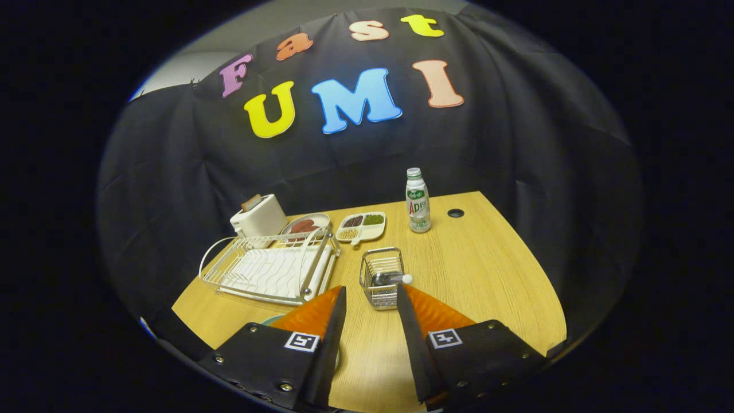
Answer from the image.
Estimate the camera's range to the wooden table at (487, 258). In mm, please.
364
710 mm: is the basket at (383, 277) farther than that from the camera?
no
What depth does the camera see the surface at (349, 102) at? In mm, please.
658
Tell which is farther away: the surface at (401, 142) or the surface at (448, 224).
surface at (401, 142)
